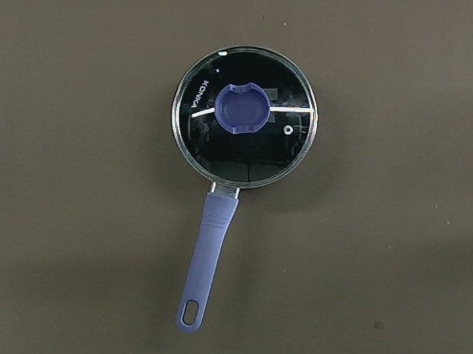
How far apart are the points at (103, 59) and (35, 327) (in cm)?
35.8
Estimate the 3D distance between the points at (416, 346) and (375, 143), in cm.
26.6
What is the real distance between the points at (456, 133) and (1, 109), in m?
0.60
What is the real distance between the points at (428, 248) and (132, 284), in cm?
38.4
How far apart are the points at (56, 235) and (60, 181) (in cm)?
7.1
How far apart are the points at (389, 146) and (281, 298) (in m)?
0.24
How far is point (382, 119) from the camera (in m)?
0.86
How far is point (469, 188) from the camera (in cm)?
84.9
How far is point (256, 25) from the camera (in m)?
0.88
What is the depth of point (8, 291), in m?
0.84
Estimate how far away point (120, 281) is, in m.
0.84
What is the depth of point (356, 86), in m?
0.87
